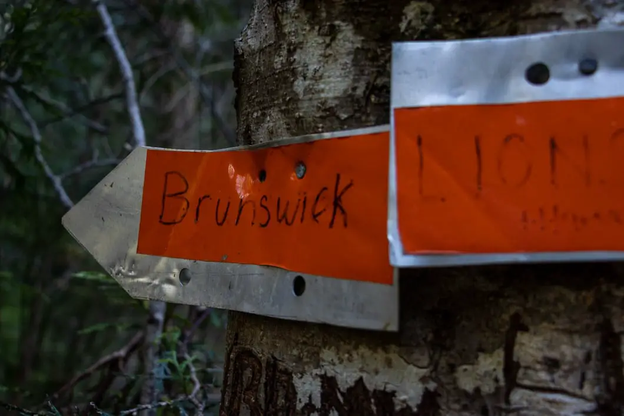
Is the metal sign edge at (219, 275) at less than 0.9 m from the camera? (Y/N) Y
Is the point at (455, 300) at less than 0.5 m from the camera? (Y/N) Y
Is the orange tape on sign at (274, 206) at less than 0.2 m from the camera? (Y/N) N
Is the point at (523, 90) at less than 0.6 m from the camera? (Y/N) Y
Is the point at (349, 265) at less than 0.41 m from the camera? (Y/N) Y
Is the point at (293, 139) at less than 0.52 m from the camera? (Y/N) Y
